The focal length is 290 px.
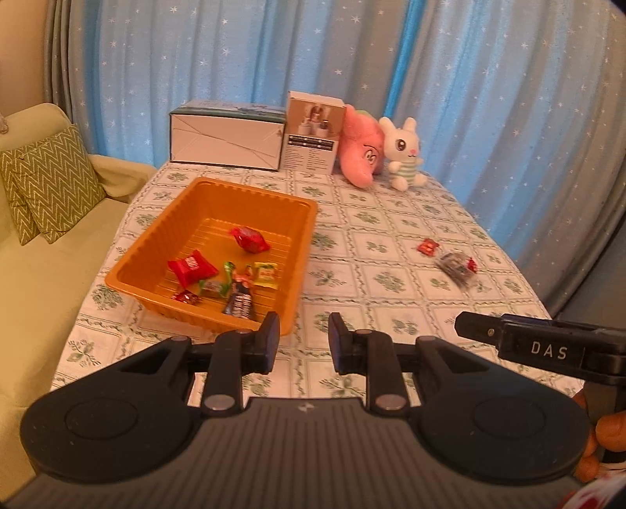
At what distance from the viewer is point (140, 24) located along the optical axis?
746 millimetres

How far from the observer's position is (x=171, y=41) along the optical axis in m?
0.784

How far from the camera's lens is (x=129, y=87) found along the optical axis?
0.916 metres

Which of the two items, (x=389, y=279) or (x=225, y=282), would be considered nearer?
(x=225, y=282)

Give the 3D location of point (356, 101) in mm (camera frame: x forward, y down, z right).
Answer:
(802, -444, 155)

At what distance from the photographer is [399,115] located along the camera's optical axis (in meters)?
0.813

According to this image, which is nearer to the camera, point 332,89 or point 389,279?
point 389,279

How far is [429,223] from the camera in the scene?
0.615 metres

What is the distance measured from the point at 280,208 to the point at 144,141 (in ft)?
3.173

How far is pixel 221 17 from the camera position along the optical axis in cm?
70.7

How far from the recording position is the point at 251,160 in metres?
0.658

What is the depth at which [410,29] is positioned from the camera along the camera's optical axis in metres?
0.648

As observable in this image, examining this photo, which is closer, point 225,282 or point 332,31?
point 225,282

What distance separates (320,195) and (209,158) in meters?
0.277

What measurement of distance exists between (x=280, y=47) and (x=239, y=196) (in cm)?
66.8

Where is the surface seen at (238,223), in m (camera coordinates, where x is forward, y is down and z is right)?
(0.487, -0.041, -0.113)

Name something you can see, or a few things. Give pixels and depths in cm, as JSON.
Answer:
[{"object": "pink plush", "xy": [361, 150], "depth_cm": 68.9}, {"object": "orange tray", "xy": [254, 192], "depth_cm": 46.6}, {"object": "small red candy", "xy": [427, 247], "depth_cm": 52.3}, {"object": "red packet", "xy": [192, 267], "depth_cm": 35.6}, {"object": "dark bar", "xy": [238, 303], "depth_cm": 33.5}, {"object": "white rabbit plush", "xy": [403, 153], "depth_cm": 66.9}]

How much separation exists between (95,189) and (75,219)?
0.166 m
